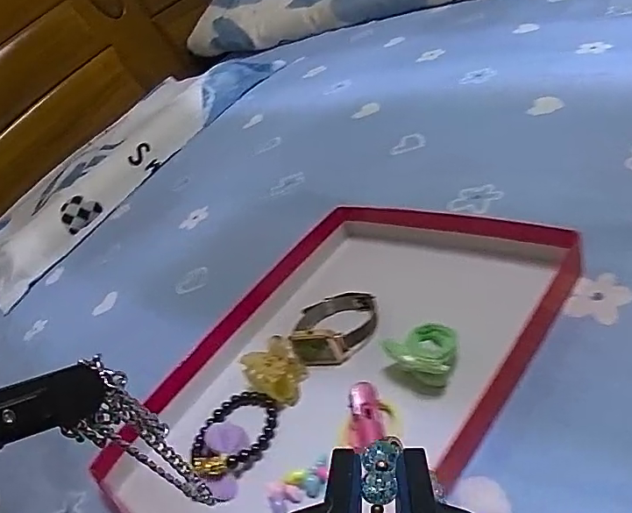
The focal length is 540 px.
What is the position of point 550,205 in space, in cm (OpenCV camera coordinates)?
(17.2, -4.1, 37.1)

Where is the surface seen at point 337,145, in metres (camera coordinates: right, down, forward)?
(0.024, -0.132, 0.631)

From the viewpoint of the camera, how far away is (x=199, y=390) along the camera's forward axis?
0.38 meters

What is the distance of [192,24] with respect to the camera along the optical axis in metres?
1.39

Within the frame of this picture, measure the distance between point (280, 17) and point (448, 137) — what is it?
0.86 metres

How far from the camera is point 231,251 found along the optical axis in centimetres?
55.3

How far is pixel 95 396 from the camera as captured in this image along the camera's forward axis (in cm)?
18.5

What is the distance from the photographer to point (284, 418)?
0.33 metres

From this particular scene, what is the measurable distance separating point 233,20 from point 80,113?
446 millimetres

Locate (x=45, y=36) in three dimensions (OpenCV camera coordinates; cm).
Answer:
(-67.9, -56.2, 114.6)

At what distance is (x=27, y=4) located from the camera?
3.644ft

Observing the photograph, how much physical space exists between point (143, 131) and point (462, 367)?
86.7 cm

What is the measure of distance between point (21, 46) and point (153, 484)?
3.962ft

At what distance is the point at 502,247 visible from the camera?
352 millimetres

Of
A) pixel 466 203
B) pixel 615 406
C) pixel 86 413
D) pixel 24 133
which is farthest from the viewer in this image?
pixel 24 133

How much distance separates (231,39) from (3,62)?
0.58 m

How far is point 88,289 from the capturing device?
66.9 centimetres

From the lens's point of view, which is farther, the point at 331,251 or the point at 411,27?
the point at 411,27

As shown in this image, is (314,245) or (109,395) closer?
(109,395)

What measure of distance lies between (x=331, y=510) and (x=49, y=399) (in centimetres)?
12.6

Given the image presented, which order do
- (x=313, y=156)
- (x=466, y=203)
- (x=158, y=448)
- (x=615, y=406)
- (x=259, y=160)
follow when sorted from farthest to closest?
(x=259, y=160), (x=313, y=156), (x=466, y=203), (x=615, y=406), (x=158, y=448)

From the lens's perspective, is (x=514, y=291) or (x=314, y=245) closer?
(x=514, y=291)

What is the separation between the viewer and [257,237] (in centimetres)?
54.8
